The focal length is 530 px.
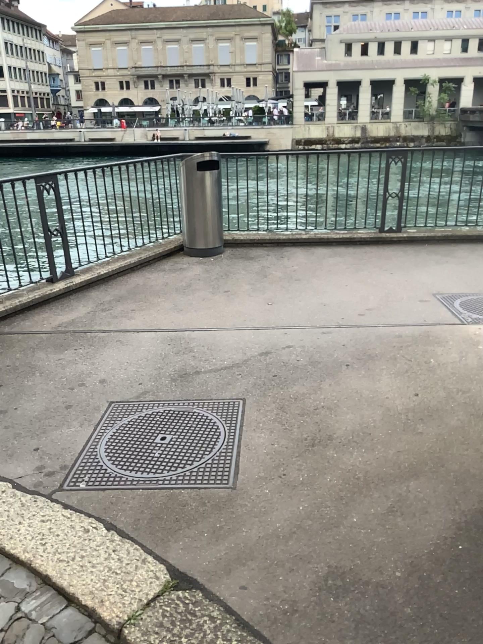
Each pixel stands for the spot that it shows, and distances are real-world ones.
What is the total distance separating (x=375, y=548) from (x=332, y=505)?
29 cm

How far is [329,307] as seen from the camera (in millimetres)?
4602

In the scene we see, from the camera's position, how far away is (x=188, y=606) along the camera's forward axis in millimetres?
1852

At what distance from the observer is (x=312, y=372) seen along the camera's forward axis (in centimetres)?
346

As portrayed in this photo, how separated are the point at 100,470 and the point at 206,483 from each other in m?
0.54

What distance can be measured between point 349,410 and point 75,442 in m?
1.52

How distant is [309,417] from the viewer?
2.96m

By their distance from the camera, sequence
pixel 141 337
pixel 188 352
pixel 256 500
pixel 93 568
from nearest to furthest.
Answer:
pixel 93 568 < pixel 256 500 < pixel 188 352 < pixel 141 337

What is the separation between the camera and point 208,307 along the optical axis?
4.74m

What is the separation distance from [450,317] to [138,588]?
3195mm

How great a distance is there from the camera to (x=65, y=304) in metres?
4.90

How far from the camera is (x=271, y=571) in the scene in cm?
197

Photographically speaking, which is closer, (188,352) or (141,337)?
(188,352)

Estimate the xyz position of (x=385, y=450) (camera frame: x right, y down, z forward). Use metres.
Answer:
(0.71, 0.67, 2.62)

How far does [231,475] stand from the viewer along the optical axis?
8.31 feet

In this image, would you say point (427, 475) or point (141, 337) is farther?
point (141, 337)

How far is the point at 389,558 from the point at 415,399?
1.25 metres

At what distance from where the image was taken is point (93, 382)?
3.51 meters

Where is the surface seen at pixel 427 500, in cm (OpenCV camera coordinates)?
(79, 78, 225)

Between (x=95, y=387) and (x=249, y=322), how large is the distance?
1.42m

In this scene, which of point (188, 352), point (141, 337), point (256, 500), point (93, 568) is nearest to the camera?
point (93, 568)

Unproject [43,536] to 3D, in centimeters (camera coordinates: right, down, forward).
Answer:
(-82, 92, 221)

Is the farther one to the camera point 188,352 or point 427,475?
point 188,352
